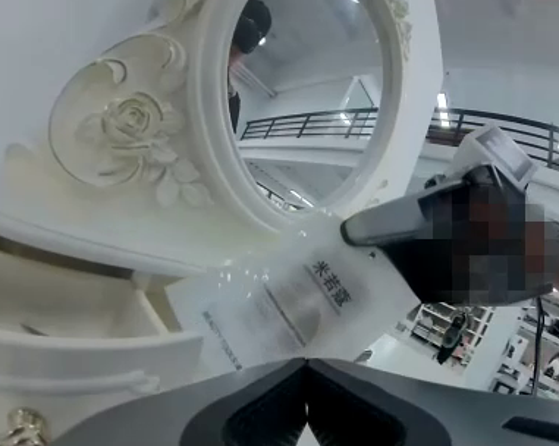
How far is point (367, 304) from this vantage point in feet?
0.473

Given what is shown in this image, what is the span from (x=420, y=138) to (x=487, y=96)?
3600mm

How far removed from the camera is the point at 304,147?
4.288m

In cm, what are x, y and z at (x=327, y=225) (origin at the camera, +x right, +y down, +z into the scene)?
(3.7, 0.1, 16.8)

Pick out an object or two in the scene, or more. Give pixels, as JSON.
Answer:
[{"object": "oval mirror", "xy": [301, 82]}]

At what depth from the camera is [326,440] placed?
72mm

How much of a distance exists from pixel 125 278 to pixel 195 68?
0.239 m

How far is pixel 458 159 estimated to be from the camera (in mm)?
165

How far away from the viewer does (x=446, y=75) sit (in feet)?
10.259

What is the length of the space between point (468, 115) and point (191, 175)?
3.805 metres

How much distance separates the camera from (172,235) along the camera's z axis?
0.284 m

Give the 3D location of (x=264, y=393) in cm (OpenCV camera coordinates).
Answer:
(-0.6, 5.8, 6.3)

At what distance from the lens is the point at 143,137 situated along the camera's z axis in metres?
0.219

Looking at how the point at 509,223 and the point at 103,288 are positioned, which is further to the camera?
the point at 103,288

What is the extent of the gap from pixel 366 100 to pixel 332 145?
1.379 m

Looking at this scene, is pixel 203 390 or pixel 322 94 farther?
pixel 322 94

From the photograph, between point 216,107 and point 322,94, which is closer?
point 216,107

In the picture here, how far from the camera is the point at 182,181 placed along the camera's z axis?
0.911 feet
